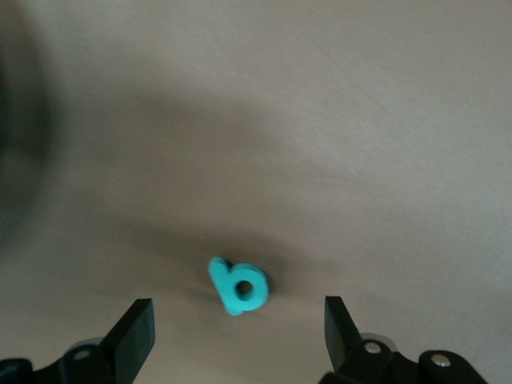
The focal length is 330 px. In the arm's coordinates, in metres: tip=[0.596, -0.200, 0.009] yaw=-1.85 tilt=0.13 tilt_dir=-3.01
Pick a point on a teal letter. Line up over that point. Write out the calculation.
Teal letter: at (239, 286)
Where the gripper would land: (240, 294)
Gap right in the image ≈ -0.001 m
Gap up in the image ≈ 0.002 m
Image right, in the arm's axes = (cos(yaw), sin(yaw)) = (cos(-1.85), sin(-1.85)) = (-0.276, -0.961)
Image up, in the arm's axes = (-sin(yaw), cos(yaw)) = (0.961, -0.276)
Move = gap right * image right + gap up * image up = -0.001 * (-0.276, -0.961) + 0.002 * (0.961, -0.276) = (0.002, 0.000) m
New position = tip + move = (0.596, -0.200) + (0.002, 0.000) = (0.598, -0.200) m
Length of the move = sqrt(0.002^2 + 0.000^2) = 0.002 m
Lined up to begin with (within 0.02 m)? 0.002 < 0.02, so yes
